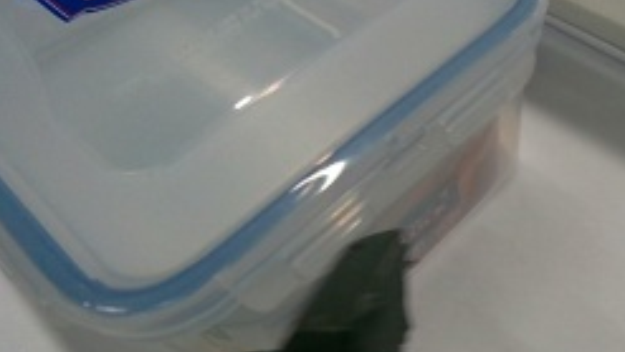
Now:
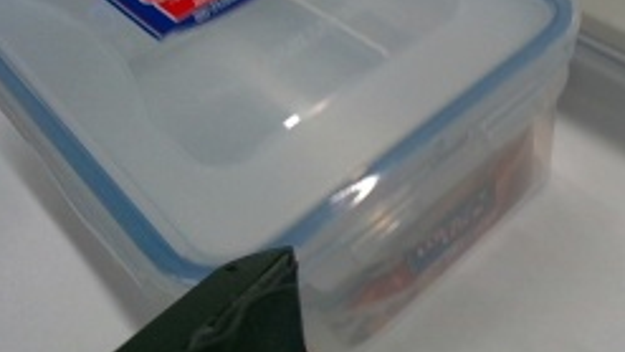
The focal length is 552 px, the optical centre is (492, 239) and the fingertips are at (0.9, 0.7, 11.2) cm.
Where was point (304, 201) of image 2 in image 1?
[239, 210]
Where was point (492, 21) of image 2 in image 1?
[453, 0]
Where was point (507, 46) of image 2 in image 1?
[471, 31]
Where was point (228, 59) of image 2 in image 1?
[157, 41]
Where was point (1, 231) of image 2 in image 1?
out of view
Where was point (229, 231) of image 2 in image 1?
[151, 248]
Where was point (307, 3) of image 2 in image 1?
out of view
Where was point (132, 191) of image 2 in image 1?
[34, 202]
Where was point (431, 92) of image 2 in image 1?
[386, 80]
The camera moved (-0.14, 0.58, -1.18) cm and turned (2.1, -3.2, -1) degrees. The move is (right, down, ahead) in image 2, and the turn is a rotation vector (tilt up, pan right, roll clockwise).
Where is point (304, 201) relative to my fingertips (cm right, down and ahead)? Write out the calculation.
Match in image 1: (239, 210)
Lens distortion: small
Corrected for the turn = (239, 210) rotated by (-2.1, 3.2, 1) degrees = (276, 227)
Parallax in x = 276 − 304 = -28 px
Pixels from centre = 276 − 492 = -216 px
Depth = (focal length × move right − pixels from centre × move ahead) ÷ parallax = (552 × (-0.14) − (-216) × (-1.18)) ÷ (-28) = (-77.28 − 254.88) ÷ (-28) = -332.16 ÷ (-28) = 11.9 cm
Right of the camera = (x − centre x) × depth ÷ focal length = (304 − 492) × 11.9 ÷ 552 = -4.1 cm
Down from the camera = (y − centre y) × depth ÷ focal length = (201 − 239) × 11.9 ÷ 552 = -0.8 cm
From the fingertips = (right, down, depth) − fingertips = (-4.1, -0.8, 11.9) − (0.9, 0.7, 11.2) = (-5.0, -1.5, 0.7) cm
Between the fingers? maybe
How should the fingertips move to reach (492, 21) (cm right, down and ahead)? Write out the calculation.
Match in image 1: (453, 0)
Lens distortion: small
Corrected for the turn = (453, 0) rotated by (-2.1, 3.2, 1) degrees = (488, 24)
Parallax in x = 488 − 492 = -4 px, too small to triangulate
Estimated depth ≈ 14.7 cm
Right of the camera = (x − centre x) × depth ÷ focal length = (492 − 492) × 14.7 ÷ 552 = 0.0 cm
Down from the camera = (y − centre y) × depth ÷ focal length = (21 − 239) × 14.7 ÷ 552 = -5.8 cm
From the fingertips = (right, down, depth) − fingertips = (0.0, -5.8, 14.7) − (0.9, 0.7, 11.2) = (-0.9, -6.5, 3.5) cm
Between the fingers? no
